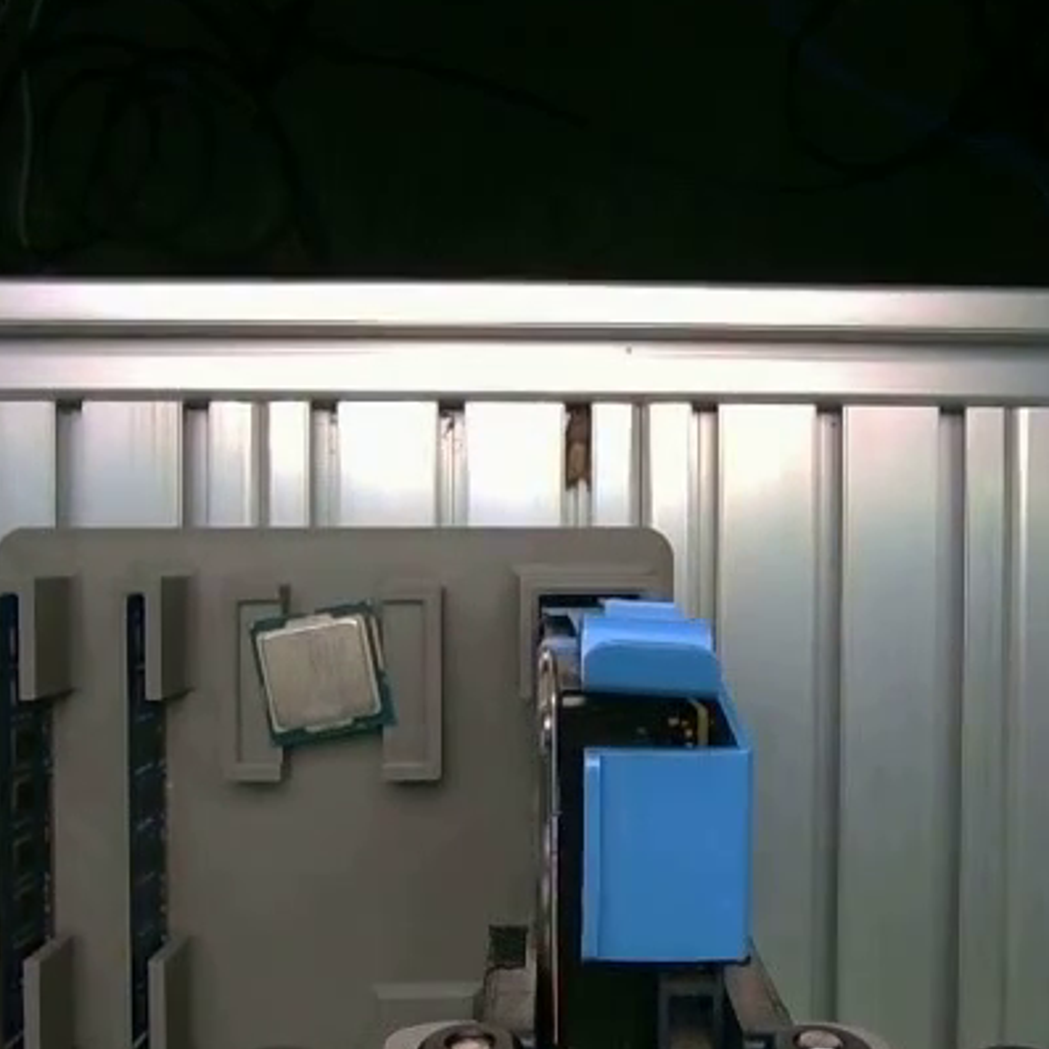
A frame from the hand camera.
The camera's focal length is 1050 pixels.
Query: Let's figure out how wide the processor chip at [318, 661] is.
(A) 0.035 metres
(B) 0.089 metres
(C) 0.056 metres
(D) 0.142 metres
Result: A
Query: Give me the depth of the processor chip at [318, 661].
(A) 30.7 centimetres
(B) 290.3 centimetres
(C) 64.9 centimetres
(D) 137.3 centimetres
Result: A
